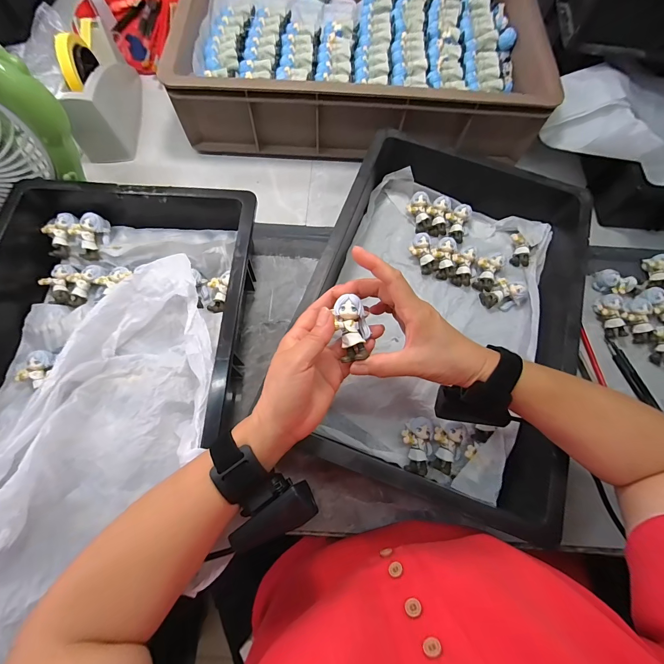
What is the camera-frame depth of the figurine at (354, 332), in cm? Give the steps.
Edge pixels: (347, 294), (358, 360)
True span across the view ≈ 6.2 cm
Apparent span = sqrt((358 - 347)^2 + (360 - 294)^2) = 67 px
Focal length ≈ 310 px
Distance from the camera = focal length * true span / apparent span = 310 * 6.2 / 67 = 28.7 cm
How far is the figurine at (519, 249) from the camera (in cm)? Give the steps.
Edge pixels: (517, 231), (517, 267)
True span across the view ≈ 5.5 cm
Apparent span = 267 - 231 = 36 px
Distance from the camera = focal length * true span / apparent span = 310 * 5.5 / 36 = 47.4 cm
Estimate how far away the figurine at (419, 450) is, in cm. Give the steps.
Edge pixels: (421, 417), (417, 474)
True span across the view ≈ 6.9 cm
Apparent span = sqrt((421 - 417)^2 + (474 - 417)^2) = 57 px
Distance from the camera = focal length * true span / apparent span = 310 * 6.9 / 57 = 37.5 cm
